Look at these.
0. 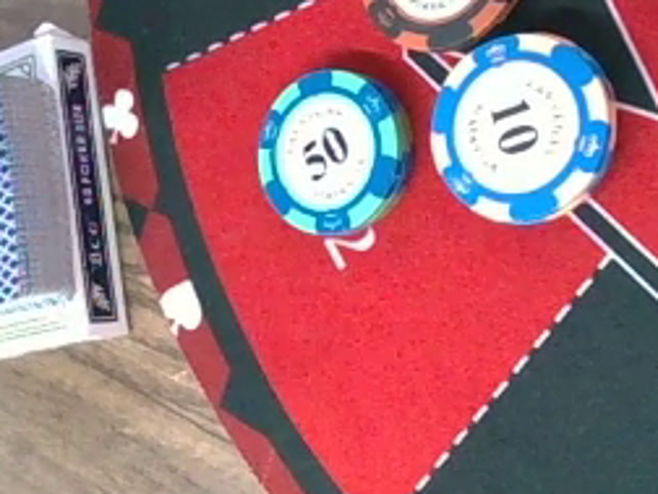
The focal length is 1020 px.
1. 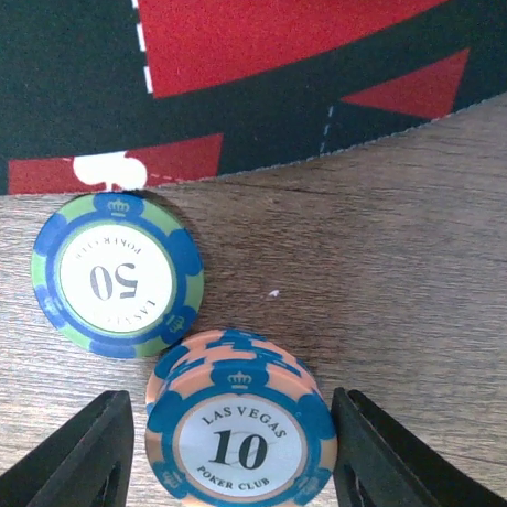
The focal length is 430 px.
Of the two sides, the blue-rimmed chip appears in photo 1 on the left.
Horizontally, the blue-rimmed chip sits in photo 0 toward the right.
